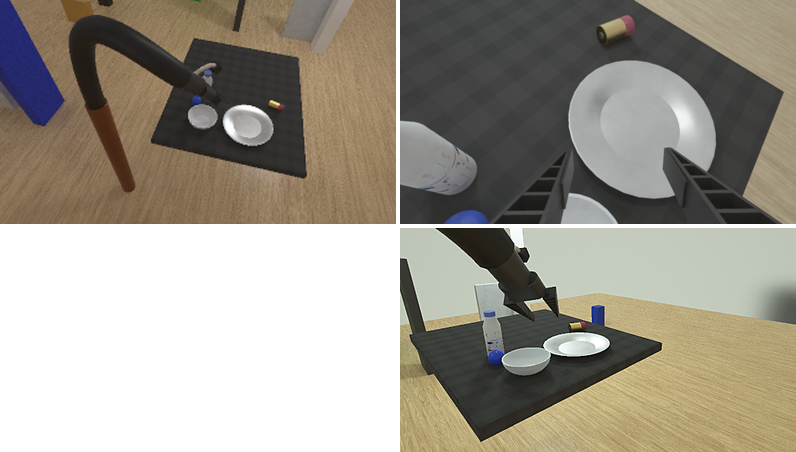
Prompt: What's the camera's distance to the battery at x=615, y=29?
Response: around 0.349 metres

Prompt: Which is the more faraway one, the bottle at x=432, y=161 or the surface at x=425, y=101?
Response: the surface at x=425, y=101

Prompt: For the surface at x=739, y=28 and the surface at x=420, y=98, how much farther from the camera is the first?
Response: around 1.572 metres

Prompt: Find the depth of the plate at x=638, y=125.
Response: around 0.299 metres

Prompt: In this picture, how far from the camera is the surface at x=483, y=203?
Response: around 0.233 metres

Prompt: camera distance: the surface at x=475, y=203 less than the surface at x=602, y=125?
Response: yes

Prompt: What is the Euclidean distance between the surface at x=602, y=125 and the battery at x=615, y=29?
Response: around 0.168 metres

